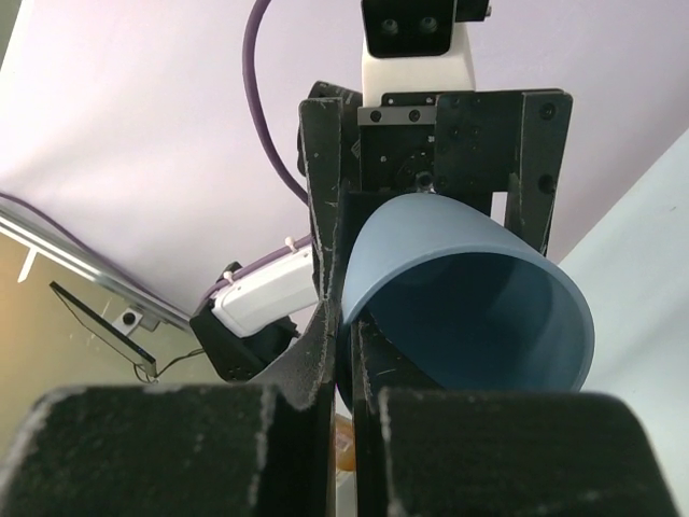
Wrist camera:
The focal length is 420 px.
The z-distance from the camera to the spot at pixel (561, 30) is 61.8 centimetres.
The distance separating the spot at pixel (366, 256) and the spot at pixel (524, 66) is roughly 63.2 centimetres.
The depth of the spot at pixel (366, 256) is 14.4 centimetres.
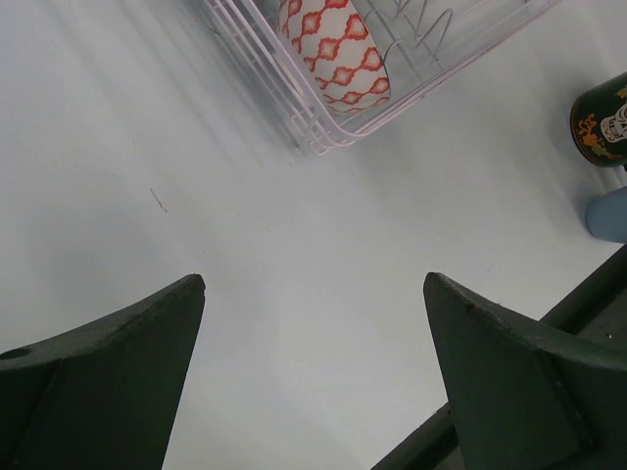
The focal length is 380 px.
The z-distance from the camera to the spot at pixel (230, 176) is 34.4 centimetres.
The distance separating the spot at pixel (230, 176) and the spot at pixel (328, 105) is roughly 12.4 centimetres.
The depth of the spot at pixel (401, 198) is 38.5 centimetres.
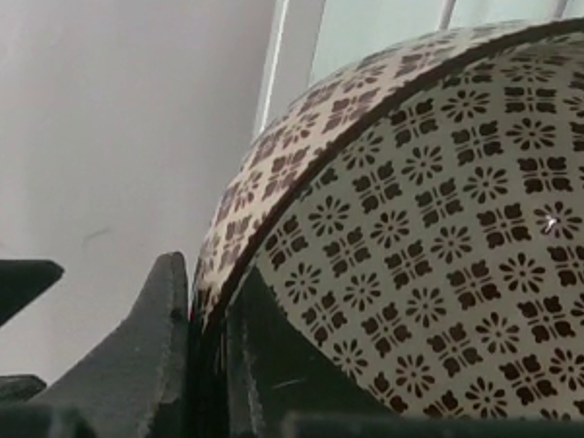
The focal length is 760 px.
The z-distance from the camera to the spot at pixel (561, 367) is 18.9 centimetres.
The distance separating the spot at pixel (383, 163) and the spot at pixel (64, 146) is roughly 52.6 centimetres.
The depth of the spot at pixel (150, 305) is 11.0 centimetres.
